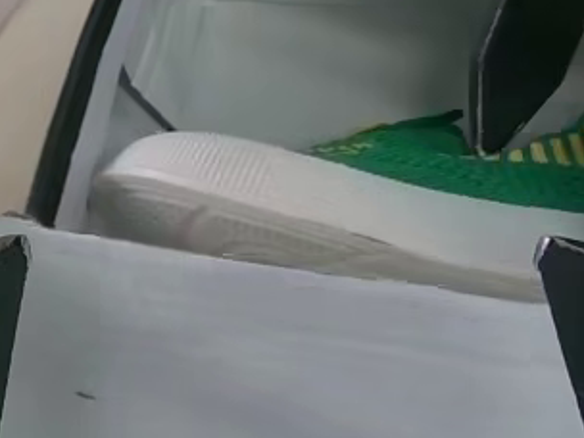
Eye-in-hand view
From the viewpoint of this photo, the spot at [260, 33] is 25 centimetres away.
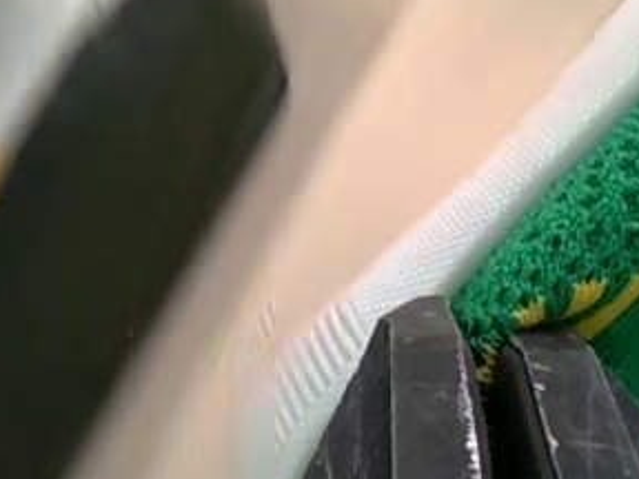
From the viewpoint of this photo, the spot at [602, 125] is 10 centimetres away.
